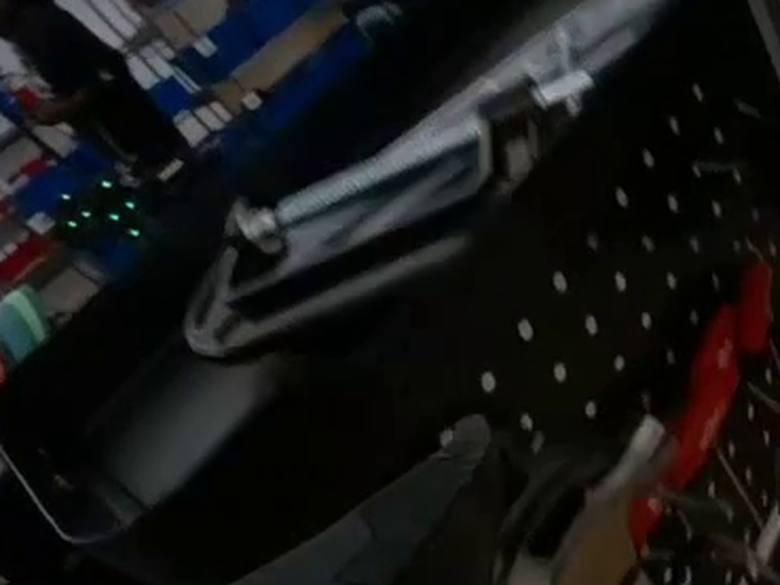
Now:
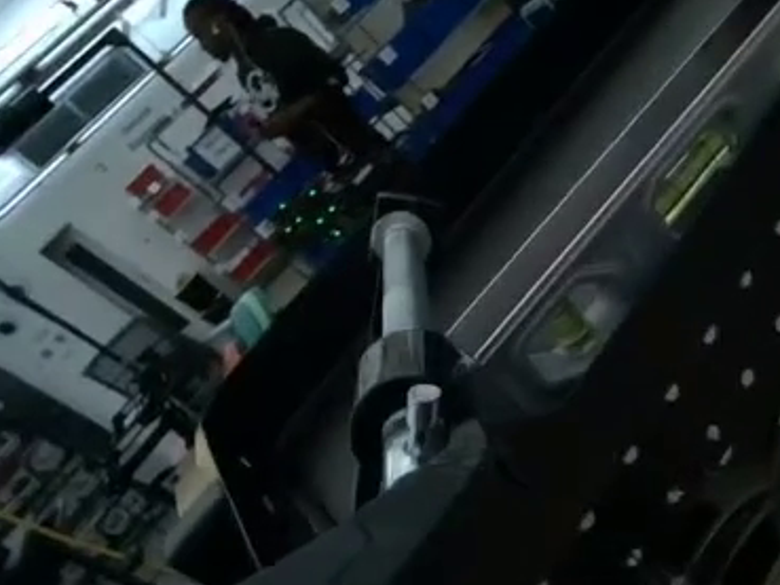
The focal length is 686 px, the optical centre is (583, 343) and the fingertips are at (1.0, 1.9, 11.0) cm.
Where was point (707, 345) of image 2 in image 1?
[524, 341]
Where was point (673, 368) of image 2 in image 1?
[488, 361]
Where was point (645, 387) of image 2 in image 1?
[464, 376]
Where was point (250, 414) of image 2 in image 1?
[48, 409]
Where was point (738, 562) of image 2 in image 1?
[545, 528]
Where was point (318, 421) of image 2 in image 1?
[120, 408]
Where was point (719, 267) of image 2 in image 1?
[534, 268]
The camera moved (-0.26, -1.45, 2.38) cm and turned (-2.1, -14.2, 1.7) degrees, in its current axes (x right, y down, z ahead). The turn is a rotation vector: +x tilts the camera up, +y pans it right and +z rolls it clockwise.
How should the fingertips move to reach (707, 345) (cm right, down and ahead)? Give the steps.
In image 1: (524, 341)
Lens distortion: small
Without the rotation = (524, 341) rotated by (2.1, 14.2, -1.7) degrees = (695, 315)
Shift in y = 315 - 345 = -30 px
Pixels from centre = 315 - 343 = -28 px
Depth = (focal length * move down - pixels from centre * move ahead) / shift = (686 * (-1.45) - (-28) * 2.38) / (-30) = (-994.7 - (-66.64)) / (-30) = -928.06 / (-30) = 30.9 cm
Right of the camera = (x - centre x) * depth / focal length = (707 - 583) * 30.9 / 686 = 5.6 cm
Down from the camera = (y - centre y) * depth / focal length = (345 - 343) * 30.9 / 686 = 0.1 cm
From the fingertips = (right, down, depth) - fingertips = (5.6, 0.1, 30.9) - (1.0, 1.9, 11.0) = (4.6, -1.8, 19.9) cm
Would closing now pinch that exact spot? no
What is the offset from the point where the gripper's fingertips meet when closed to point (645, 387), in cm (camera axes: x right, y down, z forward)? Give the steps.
In image 1: (464, 376)
Lens distortion: small
Without the rotation = (464, 376) rotated by (2.1, 14.2, -1.7) degrees = (636, 351)
Shift in y = 351 - 387 = -36 px
Pixels from centre = 351 - 343 = 8 px
Depth = (focal length * move down - pixels from centre * move ahead) / shift = (686 * (-1.45) - 8 * 2.38) / (-36) = (-994.7 - 19.04) / (-36) = -1013.74 / (-36) = 28.2 cm
Right of the camera = (x - centre x) * depth / focal length = (645 - 583) * 28.2 / 686 = 2.5 cm
Down from the camera = (y - centre y) * depth / focal length = (387 - 343) * 28.2 / 686 = 1.8 cm
From the fingertips = (right, down, depth) - fingertips = (2.5, 1.8, 28.2) - (1.0, 1.9, 11.0) = (1.5, -0.1, 17.2) cm
Would closing now pinch that exact spot? no
